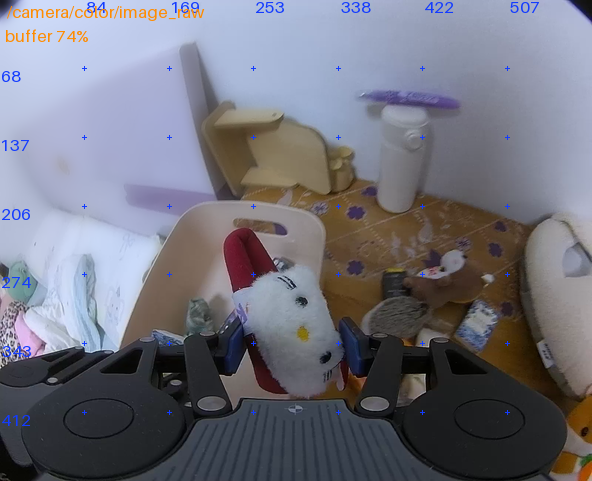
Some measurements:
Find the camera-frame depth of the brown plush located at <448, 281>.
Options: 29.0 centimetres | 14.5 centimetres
29.0 centimetres
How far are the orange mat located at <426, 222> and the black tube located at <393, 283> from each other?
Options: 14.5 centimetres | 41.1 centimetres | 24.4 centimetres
14.5 centimetres
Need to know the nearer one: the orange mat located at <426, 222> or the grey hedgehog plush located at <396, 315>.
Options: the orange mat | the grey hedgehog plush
the grey hedgehog plush
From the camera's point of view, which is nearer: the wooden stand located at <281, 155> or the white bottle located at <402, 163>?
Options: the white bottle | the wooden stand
the white bottle
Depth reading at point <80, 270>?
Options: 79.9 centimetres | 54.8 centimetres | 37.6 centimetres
79.9 centimetres
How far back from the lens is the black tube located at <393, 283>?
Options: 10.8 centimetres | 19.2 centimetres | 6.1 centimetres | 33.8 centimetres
33.8 centimetres
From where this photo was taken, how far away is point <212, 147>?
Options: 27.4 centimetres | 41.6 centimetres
41.6 centimetres
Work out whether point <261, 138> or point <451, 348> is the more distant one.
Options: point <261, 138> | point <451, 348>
point <261, 138>
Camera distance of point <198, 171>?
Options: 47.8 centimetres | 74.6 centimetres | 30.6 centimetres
47.8 centimetres
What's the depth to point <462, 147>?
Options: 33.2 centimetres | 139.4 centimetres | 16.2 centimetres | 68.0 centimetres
33.2 centimetres
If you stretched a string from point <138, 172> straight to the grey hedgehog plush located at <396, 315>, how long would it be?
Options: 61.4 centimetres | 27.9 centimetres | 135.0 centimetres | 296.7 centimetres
61.4 centimetres
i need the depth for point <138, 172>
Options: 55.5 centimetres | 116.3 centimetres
55.5 centimetres
